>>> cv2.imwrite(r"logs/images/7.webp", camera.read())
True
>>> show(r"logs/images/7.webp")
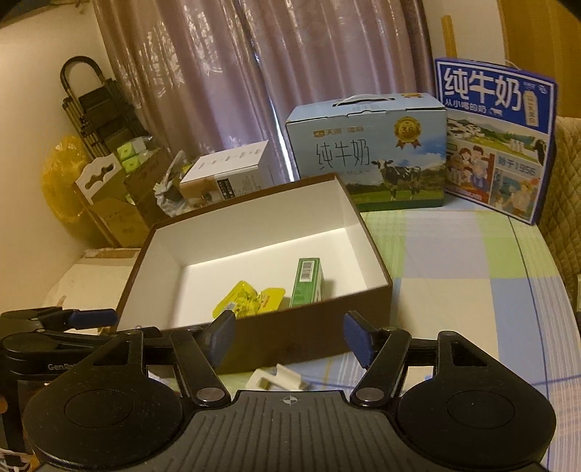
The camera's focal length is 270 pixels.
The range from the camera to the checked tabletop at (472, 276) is 335 mm.
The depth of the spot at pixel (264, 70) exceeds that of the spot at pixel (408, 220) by 676 mm.
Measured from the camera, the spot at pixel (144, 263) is 388 mm away.
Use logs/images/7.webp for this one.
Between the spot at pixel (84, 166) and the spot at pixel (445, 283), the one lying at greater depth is the spot at pixel (84, 166).
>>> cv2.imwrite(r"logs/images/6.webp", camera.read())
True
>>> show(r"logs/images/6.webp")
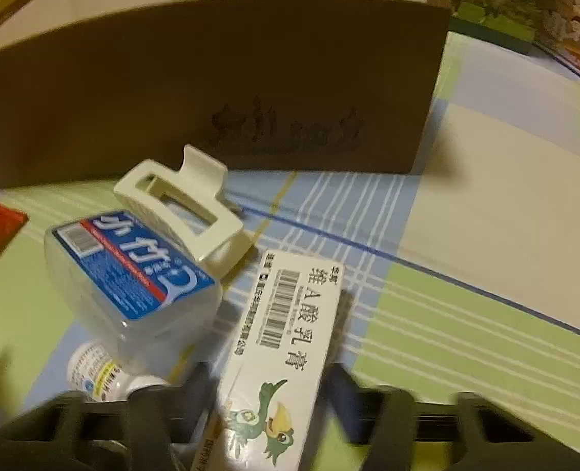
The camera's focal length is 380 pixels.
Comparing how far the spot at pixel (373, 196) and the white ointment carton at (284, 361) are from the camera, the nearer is the white ointment carton at (284, 361).
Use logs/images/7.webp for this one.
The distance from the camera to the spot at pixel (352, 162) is 436 mm.
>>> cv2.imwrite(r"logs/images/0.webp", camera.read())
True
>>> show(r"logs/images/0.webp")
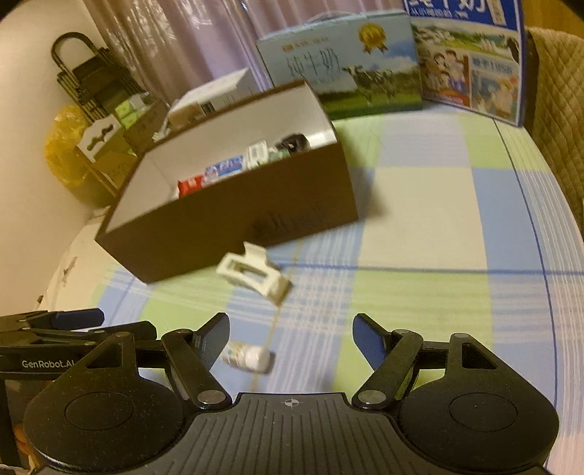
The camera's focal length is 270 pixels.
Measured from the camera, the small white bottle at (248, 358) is 236 mm away.
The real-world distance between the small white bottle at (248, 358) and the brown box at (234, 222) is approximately 149 mm.
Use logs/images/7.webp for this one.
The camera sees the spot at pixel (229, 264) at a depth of 487 mm.
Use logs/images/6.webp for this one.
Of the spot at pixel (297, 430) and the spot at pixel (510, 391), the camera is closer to the spot at pixel (297, 430).
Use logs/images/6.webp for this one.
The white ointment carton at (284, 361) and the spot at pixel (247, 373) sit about 15 mm from each other.
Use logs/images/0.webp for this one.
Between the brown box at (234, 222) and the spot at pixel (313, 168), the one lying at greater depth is the brown box at (234, 222).
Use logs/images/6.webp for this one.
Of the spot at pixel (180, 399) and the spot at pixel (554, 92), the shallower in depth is the spot at pixel (180, 399).
